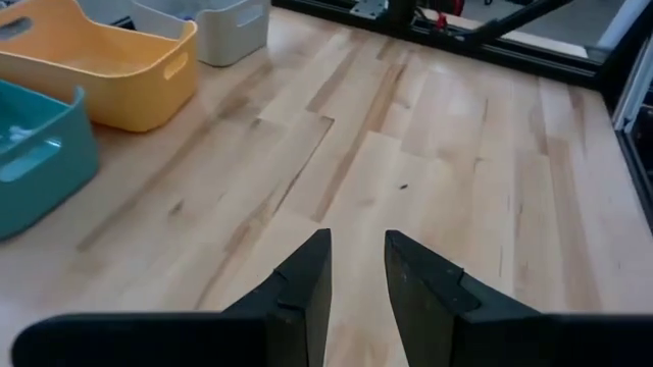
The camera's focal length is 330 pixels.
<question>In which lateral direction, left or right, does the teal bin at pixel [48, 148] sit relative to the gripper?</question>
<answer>left</answer>
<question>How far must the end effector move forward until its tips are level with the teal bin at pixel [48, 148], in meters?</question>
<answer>~0.160 meters</answer>
